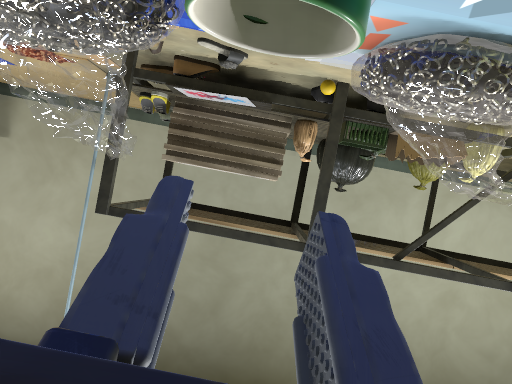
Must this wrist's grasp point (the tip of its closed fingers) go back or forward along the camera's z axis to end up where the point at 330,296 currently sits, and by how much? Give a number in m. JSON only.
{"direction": "back", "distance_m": 0.044}

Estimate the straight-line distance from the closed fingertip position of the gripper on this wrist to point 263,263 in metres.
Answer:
4.712

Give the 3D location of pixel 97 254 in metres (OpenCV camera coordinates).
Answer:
(-1.657, 0.653, 4.702)

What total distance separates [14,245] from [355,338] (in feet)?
17.164

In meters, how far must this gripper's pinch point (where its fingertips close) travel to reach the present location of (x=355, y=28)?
0.093

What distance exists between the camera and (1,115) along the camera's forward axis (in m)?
4.604

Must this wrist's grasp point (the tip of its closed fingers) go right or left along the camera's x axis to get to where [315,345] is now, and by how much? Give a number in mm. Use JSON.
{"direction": "right", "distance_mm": 19}

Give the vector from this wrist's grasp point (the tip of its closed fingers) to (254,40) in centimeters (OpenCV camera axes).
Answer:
(0.2, -9.2, 8.1)

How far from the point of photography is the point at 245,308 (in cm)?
480.8

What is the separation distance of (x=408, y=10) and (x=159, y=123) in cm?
449.4

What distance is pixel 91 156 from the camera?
15.313ft

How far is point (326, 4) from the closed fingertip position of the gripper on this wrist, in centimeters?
8.8

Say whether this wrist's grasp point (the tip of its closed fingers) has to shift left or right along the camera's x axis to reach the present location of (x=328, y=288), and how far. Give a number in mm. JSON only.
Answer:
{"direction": "right", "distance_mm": 21}

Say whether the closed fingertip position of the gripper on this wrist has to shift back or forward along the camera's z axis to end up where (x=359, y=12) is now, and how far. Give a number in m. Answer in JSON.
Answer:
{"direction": "forward", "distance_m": 0.024}

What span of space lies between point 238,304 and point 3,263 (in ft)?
8.111

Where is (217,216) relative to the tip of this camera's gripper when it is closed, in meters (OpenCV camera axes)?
(-0.263, 0.156, 2.957)

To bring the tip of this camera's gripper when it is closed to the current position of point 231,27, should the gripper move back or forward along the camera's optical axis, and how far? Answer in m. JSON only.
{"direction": "forward", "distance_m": 0.075}

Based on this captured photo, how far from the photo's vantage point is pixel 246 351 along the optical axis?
15.825ft

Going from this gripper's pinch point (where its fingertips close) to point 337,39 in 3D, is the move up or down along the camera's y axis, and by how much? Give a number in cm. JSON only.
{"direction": "up", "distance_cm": 8.7}

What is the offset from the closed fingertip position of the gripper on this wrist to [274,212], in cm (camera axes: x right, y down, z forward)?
(20.0, 20.5, 464.0)
